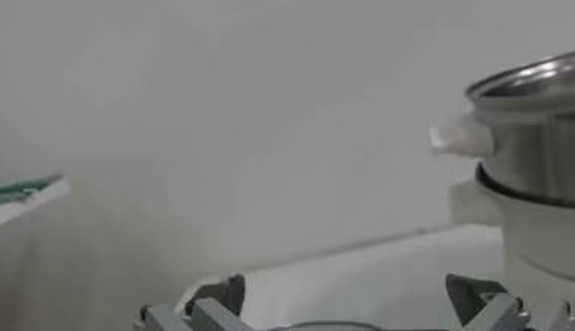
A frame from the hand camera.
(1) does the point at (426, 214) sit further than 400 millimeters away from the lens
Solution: yes
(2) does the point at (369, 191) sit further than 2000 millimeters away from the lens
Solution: no
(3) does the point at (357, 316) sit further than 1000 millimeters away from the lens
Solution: no
